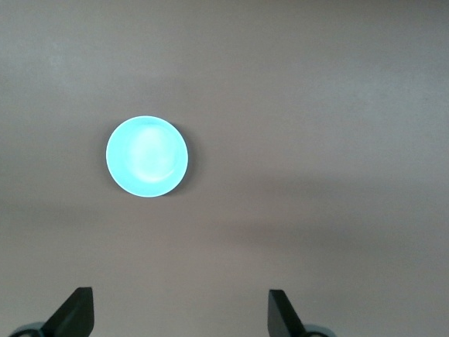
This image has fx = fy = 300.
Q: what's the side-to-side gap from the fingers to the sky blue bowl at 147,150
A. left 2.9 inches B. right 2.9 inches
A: A
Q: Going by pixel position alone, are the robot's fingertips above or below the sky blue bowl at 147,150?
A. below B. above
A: A
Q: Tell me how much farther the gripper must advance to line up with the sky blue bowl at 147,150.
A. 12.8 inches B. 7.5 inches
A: A
